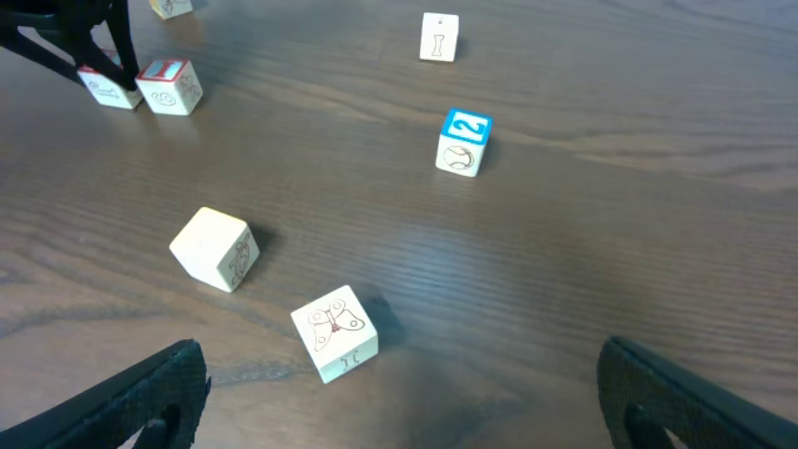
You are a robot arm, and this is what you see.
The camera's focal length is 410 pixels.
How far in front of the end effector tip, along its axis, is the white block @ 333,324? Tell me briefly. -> 7.6 cm.
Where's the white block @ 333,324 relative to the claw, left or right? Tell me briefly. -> Left, I think.
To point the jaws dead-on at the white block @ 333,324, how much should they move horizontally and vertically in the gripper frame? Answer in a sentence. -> It's 2.8 cm to the left and 4.7 cm down in the gripper's frame.
